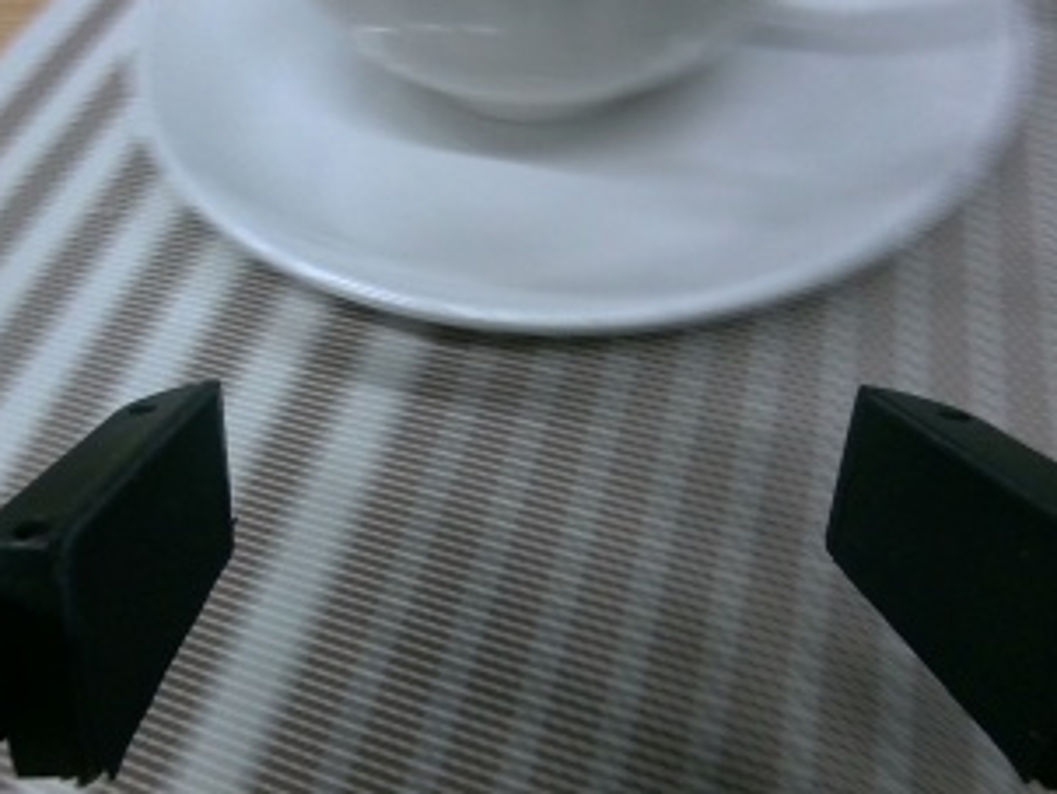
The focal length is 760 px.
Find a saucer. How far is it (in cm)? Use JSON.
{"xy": [589, 183], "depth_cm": 16.6}
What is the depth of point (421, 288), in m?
0.138
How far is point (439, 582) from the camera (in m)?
0.126
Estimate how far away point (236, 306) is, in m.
0.160
